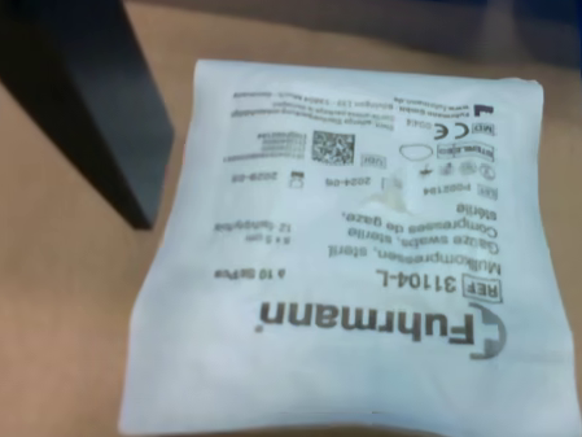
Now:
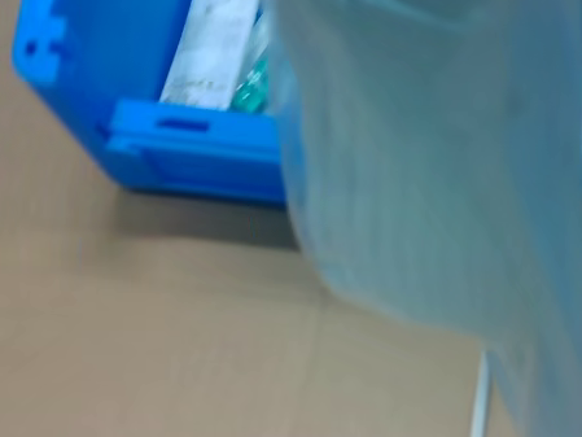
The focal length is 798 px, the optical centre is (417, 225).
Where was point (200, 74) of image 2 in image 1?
out of view
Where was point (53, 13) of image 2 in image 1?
out of view
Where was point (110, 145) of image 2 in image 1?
out of view
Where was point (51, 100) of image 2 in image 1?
out of view
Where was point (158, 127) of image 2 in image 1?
out of view
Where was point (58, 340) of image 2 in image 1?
out of view
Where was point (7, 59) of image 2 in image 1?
out of view
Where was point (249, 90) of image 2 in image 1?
out of view
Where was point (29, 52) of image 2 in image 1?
out of view
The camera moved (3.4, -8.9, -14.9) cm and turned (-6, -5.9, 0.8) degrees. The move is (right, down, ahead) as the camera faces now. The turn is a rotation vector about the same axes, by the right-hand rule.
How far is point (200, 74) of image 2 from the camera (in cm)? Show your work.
In image 1: out of view, so can't triangulate
Depth by eye ≈ 36.4 cm
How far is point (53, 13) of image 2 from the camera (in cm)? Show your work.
In image 1: out of view, so can't triangulate
Depth by eye ≈ 27.8 cm
